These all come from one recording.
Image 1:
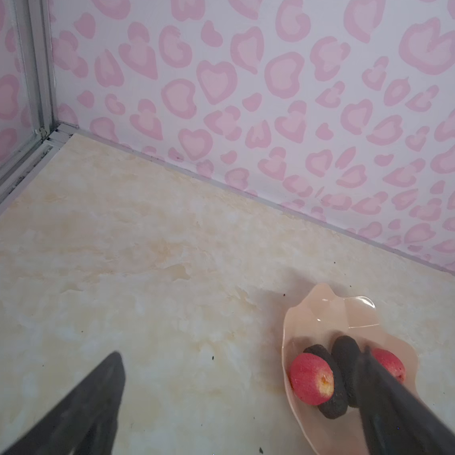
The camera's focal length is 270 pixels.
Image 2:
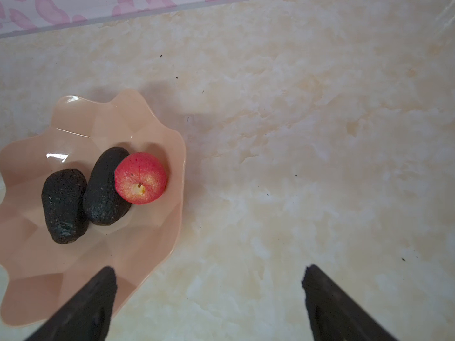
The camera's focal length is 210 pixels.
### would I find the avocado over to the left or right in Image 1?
right

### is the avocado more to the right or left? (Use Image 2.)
left

